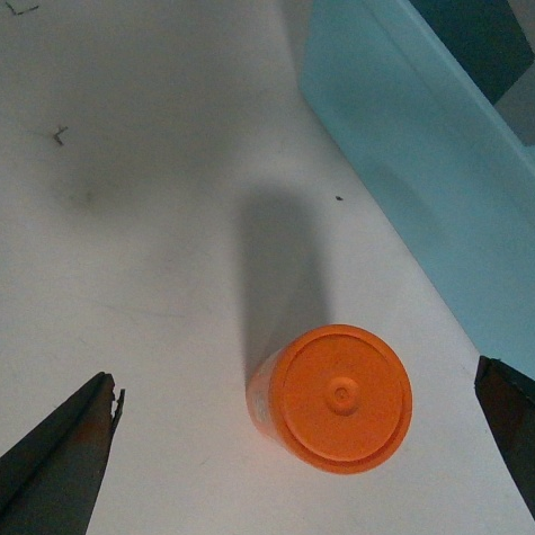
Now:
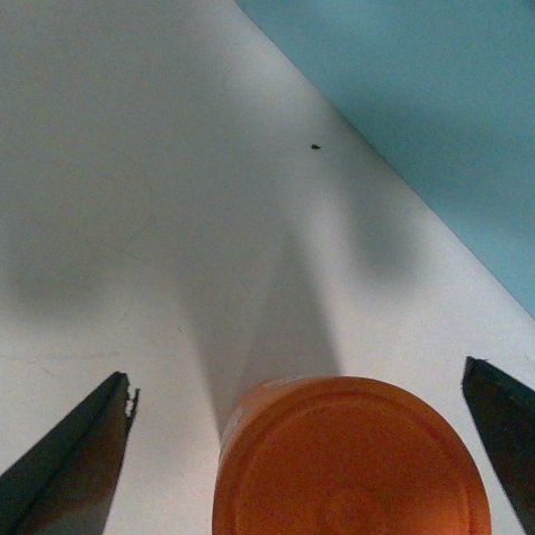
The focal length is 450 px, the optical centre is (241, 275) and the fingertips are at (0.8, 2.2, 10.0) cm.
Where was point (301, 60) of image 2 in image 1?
[339, 138]
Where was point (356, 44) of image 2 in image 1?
[378, 139]
